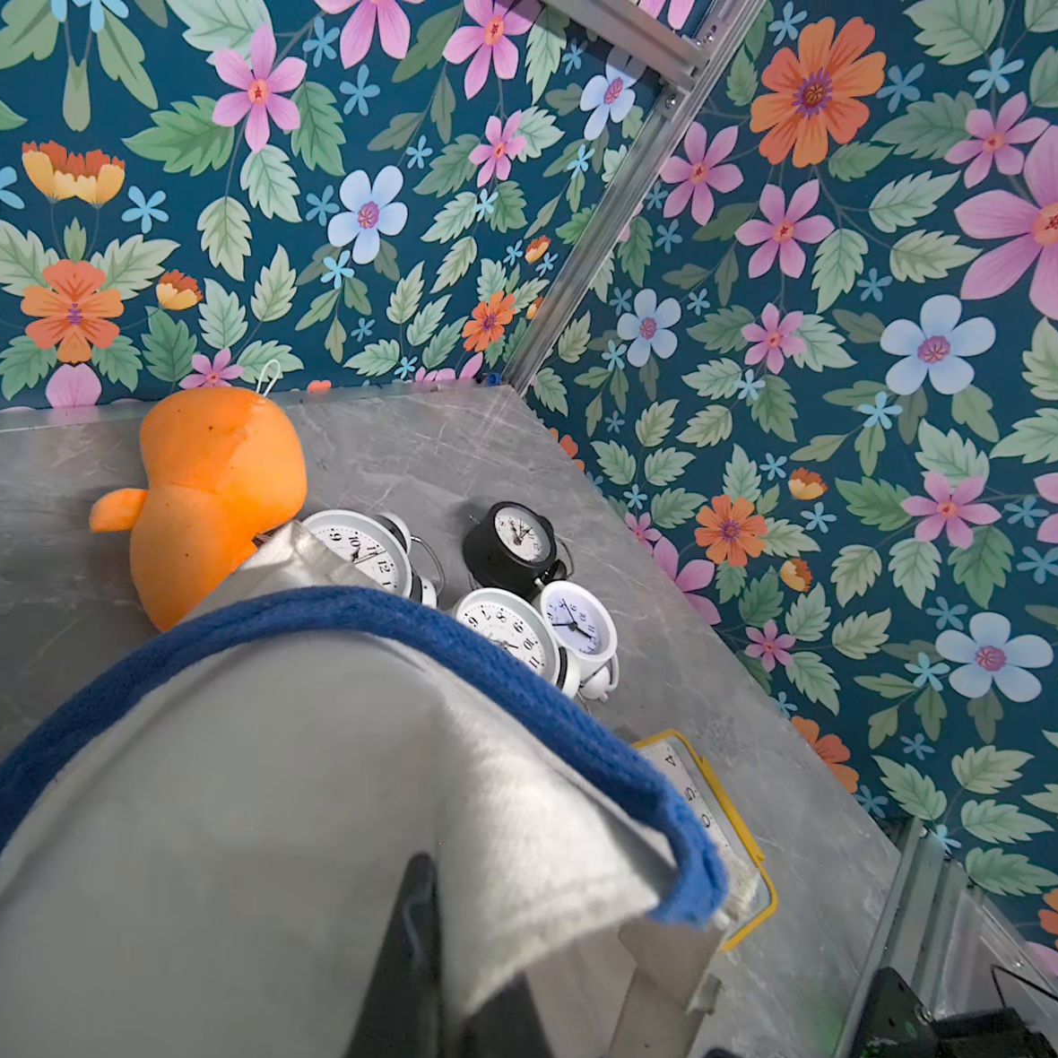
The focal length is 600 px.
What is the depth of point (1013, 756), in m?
0.588
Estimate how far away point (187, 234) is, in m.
0.476
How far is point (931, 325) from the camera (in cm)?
56.0
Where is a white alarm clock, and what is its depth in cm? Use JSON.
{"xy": [497, 614], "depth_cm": 50.7}
